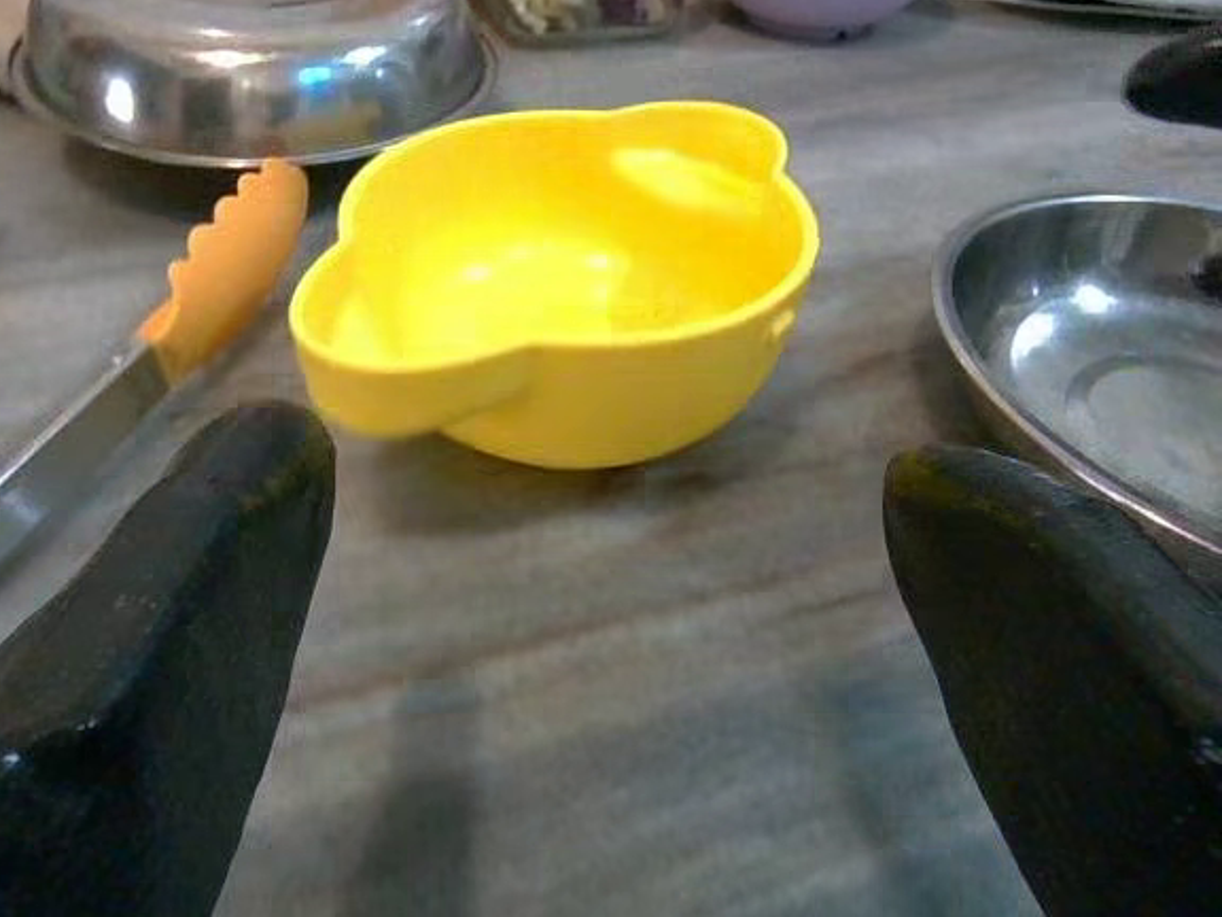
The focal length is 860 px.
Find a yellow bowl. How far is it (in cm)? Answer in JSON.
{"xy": [565, 281], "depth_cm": 23.8}
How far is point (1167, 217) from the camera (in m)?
0.236
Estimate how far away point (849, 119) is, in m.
0.352
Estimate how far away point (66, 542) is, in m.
0.184
